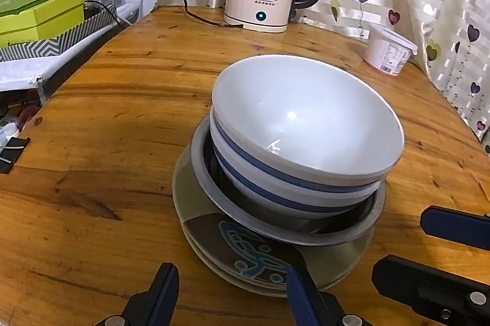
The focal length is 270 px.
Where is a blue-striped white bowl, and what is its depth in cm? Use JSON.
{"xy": [280, 192], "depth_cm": 12.3}
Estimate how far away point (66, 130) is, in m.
0.246
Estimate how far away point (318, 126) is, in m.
0.170
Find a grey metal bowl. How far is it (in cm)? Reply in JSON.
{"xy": [343, 228], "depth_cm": 14.4}
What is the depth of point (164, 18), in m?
0.496
